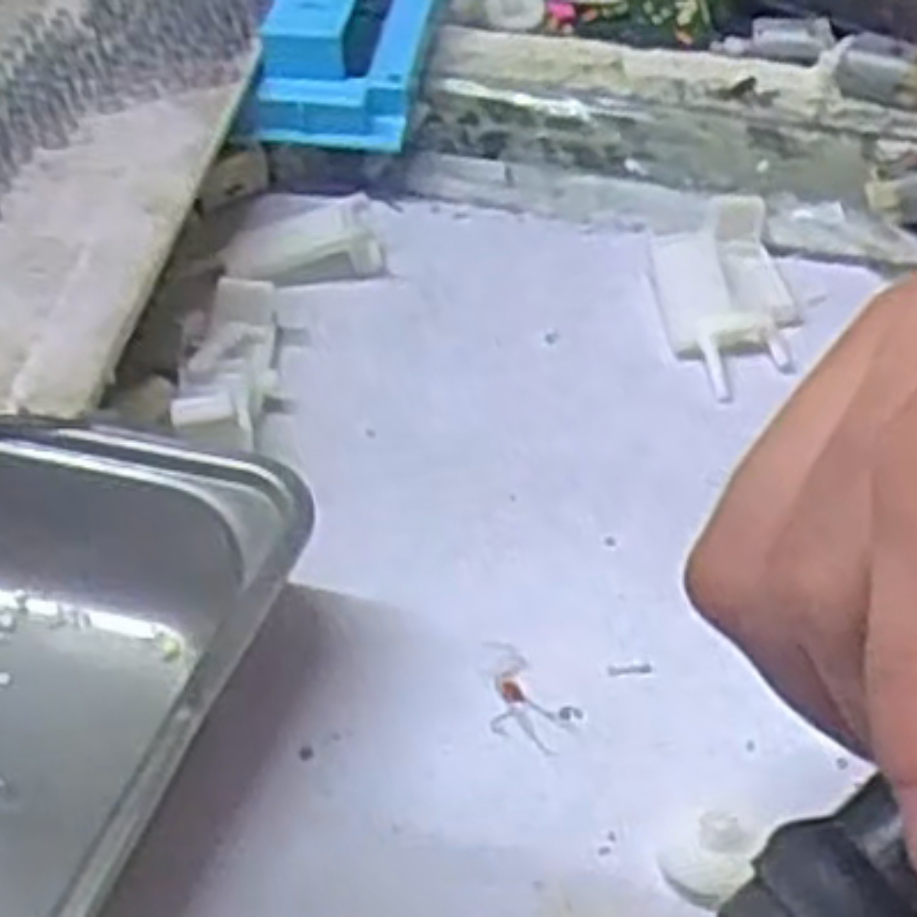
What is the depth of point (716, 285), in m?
0.413
